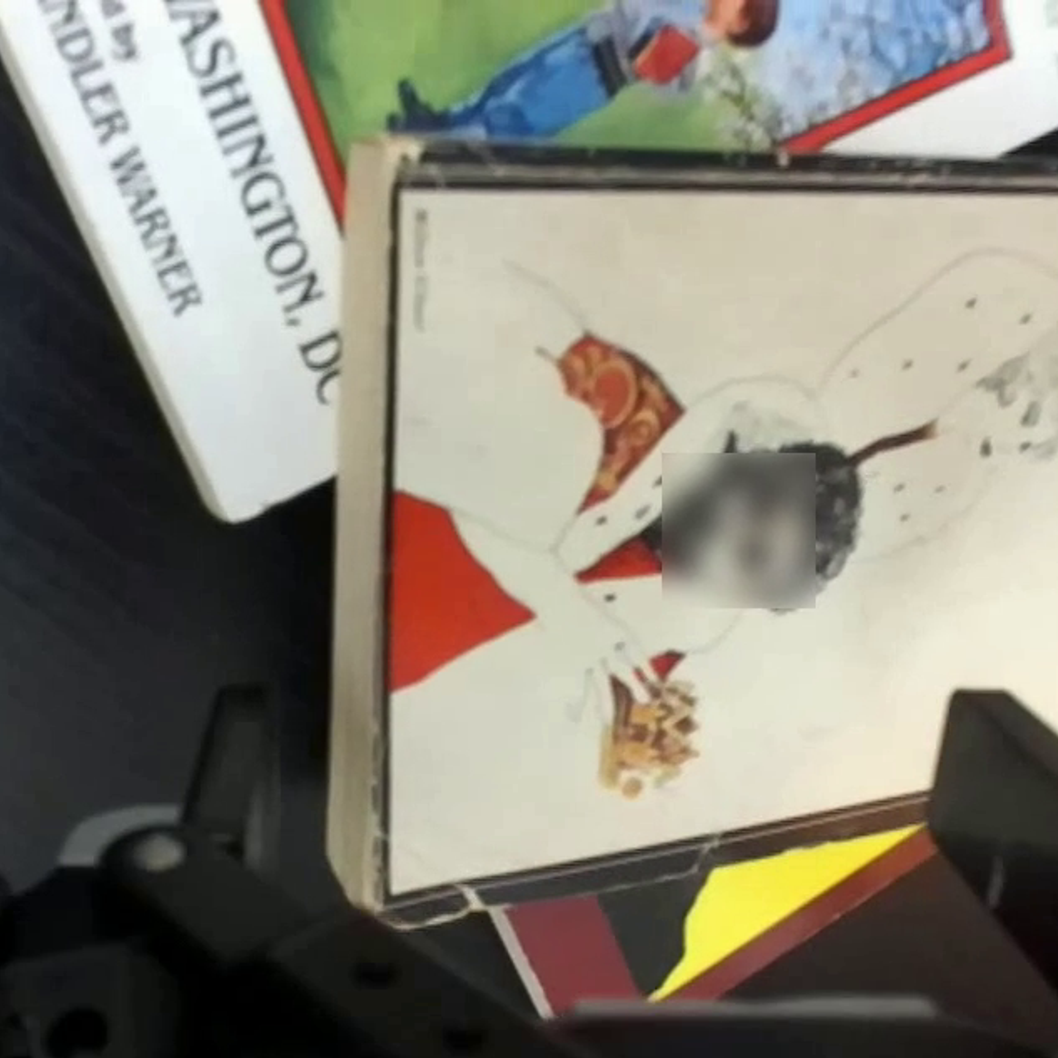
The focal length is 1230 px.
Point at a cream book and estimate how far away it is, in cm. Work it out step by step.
Location: (839, 437)
Edges: (852, 834), (876, 162)
Apparent size = sqrt((876 - 852)^2 + (834 - 162)^2) = 672 px
Real size: about 10.8 cm
Distance = focal length * real size / apparent size = 1230 * 10.8 / 672 = 19.8 cm
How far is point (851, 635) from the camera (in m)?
0.195
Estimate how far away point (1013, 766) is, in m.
0.140
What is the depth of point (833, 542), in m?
0.188
